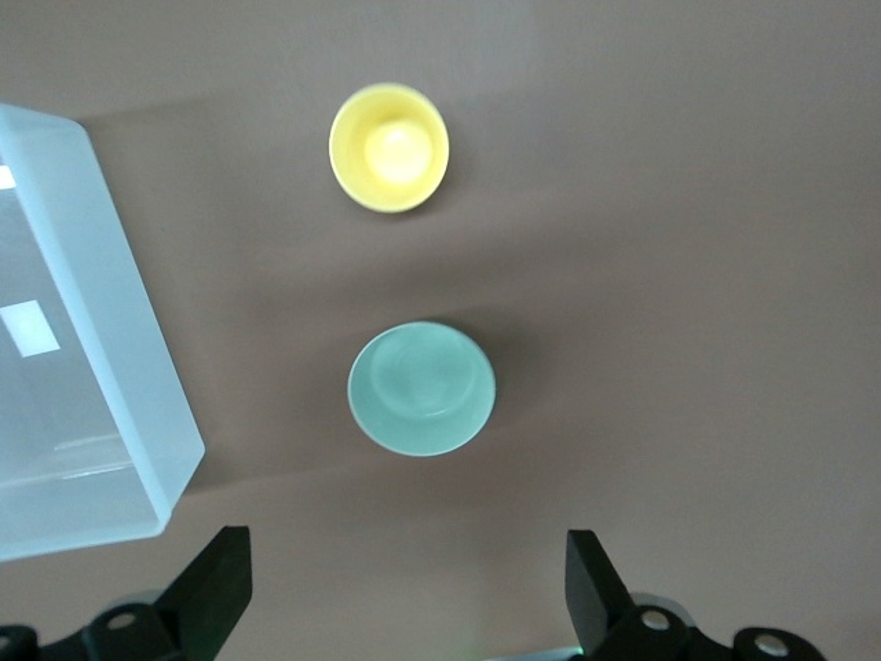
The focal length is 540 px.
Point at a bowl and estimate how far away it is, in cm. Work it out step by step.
Position in the image: (421, 386)
Endpoints: (347, 389), (496, 389)
Size in the image = 496 - 347 = 149 px
Real size ≈ 12.7 cm
Depth = focal length * real size / size in the image = 540 * 12.7 / 149 = 46.0 cm
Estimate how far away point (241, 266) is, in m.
0.448
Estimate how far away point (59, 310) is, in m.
0.455
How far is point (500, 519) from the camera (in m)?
0.535
